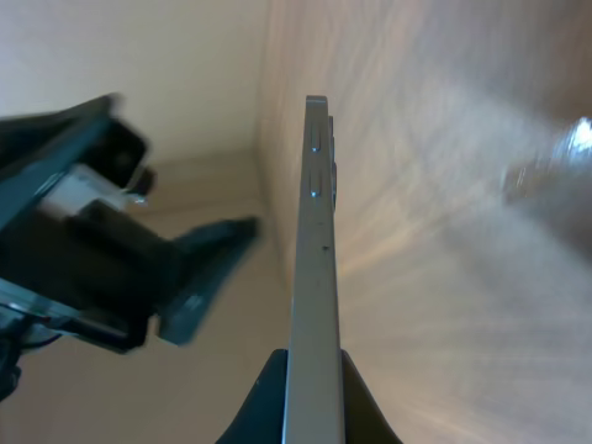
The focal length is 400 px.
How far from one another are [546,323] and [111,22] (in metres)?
0.575

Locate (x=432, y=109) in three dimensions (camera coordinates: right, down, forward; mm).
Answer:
(85, -70, 244)

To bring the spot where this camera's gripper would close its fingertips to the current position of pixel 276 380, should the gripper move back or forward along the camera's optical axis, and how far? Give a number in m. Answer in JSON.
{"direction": "back", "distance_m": 0.020}

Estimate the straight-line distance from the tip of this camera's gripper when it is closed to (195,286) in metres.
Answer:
0.123

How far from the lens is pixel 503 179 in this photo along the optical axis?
198 millimetres

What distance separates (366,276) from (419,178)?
16.2 cm

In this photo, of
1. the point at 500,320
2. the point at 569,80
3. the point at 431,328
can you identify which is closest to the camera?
the point at 569,80

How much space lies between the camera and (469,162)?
0.221 m

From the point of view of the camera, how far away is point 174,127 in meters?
0.790

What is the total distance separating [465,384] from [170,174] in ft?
2.654

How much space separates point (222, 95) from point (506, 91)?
61.7 centimetres

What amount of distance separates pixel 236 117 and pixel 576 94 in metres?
0.718

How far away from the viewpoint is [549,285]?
183mm

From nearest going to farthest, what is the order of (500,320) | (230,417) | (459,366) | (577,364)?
(577,364) < (500,320) < (459,366) < (230,417)

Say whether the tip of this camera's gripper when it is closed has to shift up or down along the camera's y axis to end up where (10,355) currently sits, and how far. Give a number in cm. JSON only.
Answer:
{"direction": "down", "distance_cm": 3.3}

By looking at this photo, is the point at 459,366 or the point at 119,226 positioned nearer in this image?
the point at 119,226

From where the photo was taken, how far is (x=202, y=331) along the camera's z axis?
796 millimetres

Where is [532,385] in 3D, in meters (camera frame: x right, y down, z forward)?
(0.127, 0.088, 0.208)

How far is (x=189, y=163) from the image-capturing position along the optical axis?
946 mm

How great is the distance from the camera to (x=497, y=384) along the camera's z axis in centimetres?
23.7

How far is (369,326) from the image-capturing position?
1.418 ft

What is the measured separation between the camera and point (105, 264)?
0.219 m

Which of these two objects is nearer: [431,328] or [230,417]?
[431,328]

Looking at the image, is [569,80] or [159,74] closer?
[569,80]

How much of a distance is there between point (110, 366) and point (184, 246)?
2.124ft

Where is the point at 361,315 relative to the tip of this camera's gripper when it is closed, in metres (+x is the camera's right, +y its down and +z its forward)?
(0.071, 0.070, 0.352)

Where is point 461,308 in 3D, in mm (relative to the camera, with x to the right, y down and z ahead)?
(109, 57, 257)
